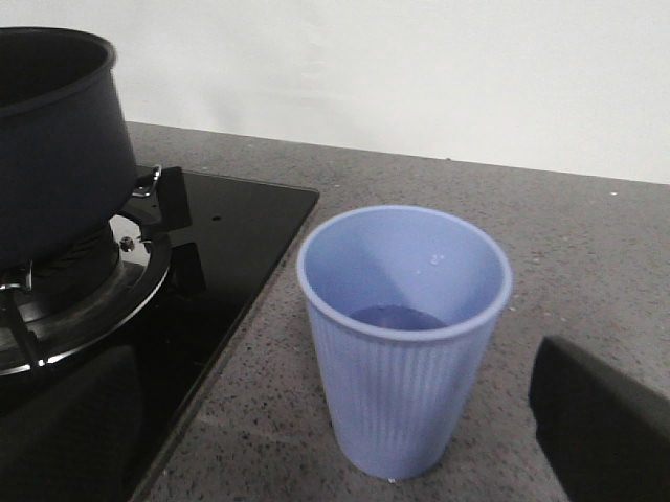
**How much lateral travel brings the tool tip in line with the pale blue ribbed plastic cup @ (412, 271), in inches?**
right: 1.4 in

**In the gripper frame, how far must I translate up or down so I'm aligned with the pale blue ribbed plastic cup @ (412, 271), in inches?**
down: 1.1 in

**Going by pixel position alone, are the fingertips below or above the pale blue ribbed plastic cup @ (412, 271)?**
below

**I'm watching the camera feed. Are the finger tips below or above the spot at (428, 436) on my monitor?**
above

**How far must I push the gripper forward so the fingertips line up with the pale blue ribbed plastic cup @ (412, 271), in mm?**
124 mm

